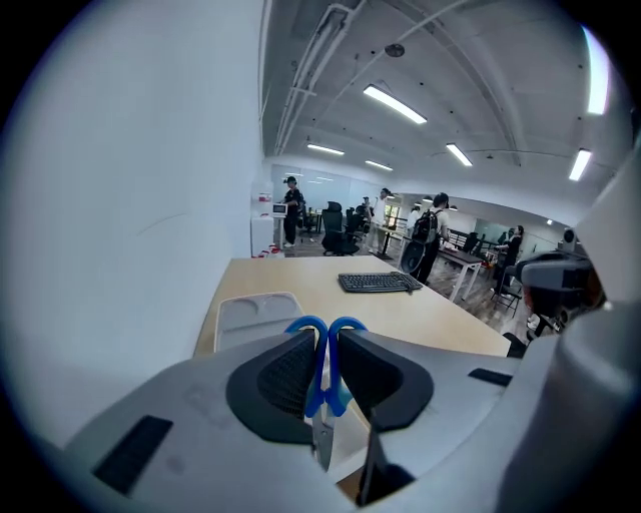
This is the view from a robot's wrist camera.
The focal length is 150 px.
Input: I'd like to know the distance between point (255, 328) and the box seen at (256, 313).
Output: 4.5 cm
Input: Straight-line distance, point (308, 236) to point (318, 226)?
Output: 67.6 cm
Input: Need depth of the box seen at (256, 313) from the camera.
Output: 32.3 cm
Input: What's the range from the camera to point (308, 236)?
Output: 464.5 cm
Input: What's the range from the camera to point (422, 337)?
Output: 39.9 cm
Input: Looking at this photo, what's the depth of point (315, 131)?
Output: 413.7 cm
